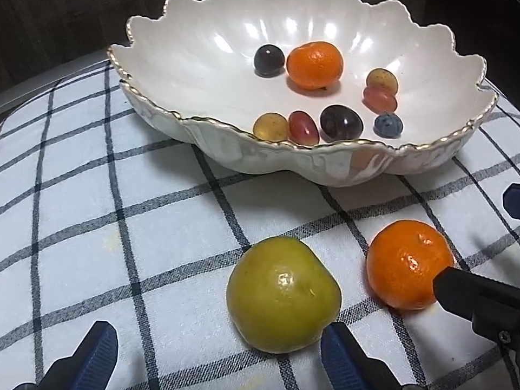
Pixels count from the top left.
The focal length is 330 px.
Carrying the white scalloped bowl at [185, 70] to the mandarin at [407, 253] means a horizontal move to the right in the frame.
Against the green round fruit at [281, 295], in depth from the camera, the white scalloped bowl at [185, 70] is farther.
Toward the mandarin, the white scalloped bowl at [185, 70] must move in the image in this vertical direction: down.
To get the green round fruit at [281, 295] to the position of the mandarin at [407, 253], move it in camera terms 6.1cm right, 1.4cm up and 1.3cm forward.
